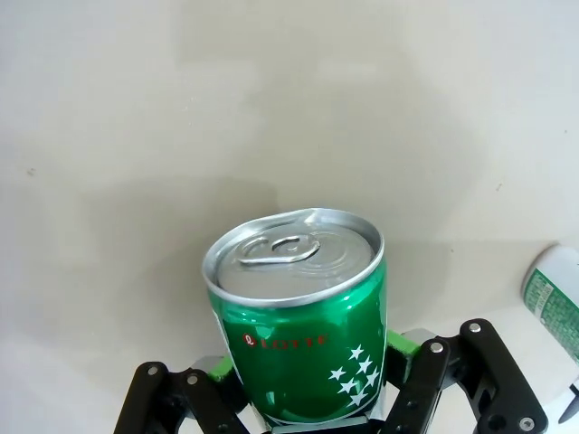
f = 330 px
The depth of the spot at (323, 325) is 0.086 metres.
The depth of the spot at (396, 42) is 0.101 metres.
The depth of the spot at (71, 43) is 0.083 metres.
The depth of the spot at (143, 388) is 0.091 metres.
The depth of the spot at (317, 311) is 0.084 metres.
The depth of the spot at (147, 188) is 0.112 metres.
